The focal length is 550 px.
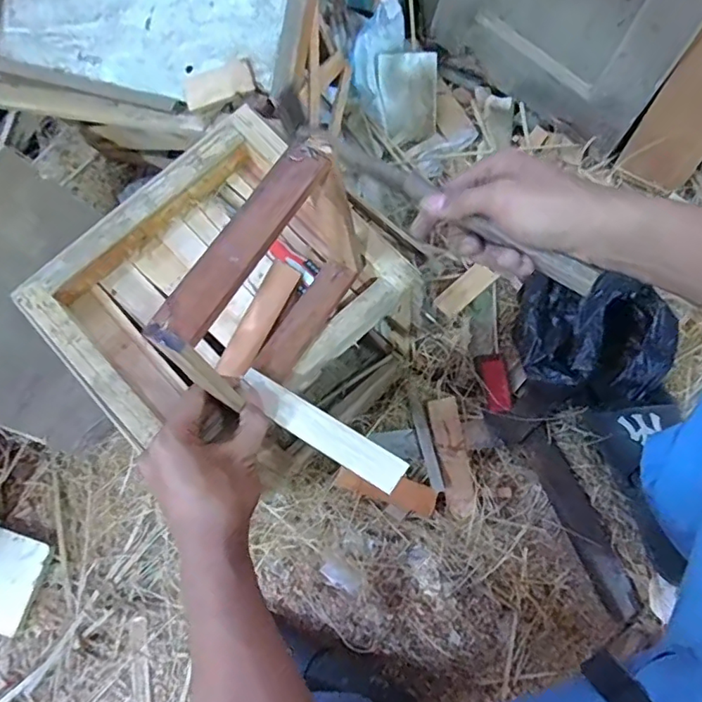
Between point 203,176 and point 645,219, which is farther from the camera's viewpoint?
point 203,176

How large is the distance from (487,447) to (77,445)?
54.8cm

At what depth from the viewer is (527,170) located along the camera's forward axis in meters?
0.366

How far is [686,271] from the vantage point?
340 mm

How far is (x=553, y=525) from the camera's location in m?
0.691

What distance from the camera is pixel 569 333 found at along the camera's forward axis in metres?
0.649

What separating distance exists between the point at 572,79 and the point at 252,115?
496mm

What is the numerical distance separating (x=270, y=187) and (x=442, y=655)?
0.559 m

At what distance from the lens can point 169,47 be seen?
0.651 metres

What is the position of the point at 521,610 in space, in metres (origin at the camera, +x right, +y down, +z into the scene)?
(0.205, 0.313, 0.639)

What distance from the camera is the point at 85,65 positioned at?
665mm

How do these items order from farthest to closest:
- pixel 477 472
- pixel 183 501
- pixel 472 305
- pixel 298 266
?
pixel 472 305
pixel 477 472
pixel 298 266
pixel 183 501

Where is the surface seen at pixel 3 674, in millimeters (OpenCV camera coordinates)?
(-457, 428, 717)

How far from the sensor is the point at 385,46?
0.843 meters

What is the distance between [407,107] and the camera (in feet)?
2.901

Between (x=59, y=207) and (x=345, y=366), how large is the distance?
0.390 meters

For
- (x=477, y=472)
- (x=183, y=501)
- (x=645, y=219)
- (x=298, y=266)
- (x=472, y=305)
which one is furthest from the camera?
(x=472, y=305)

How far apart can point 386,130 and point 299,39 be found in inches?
12.25

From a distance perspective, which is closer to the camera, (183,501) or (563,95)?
(183,501)

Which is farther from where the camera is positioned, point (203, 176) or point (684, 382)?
point (684, 382)

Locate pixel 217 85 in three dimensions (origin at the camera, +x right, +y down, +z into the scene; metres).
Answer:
(-0.142, -0.283, 0.620)

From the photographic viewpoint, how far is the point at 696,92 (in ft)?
2.673

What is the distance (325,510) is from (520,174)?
19.30 inches
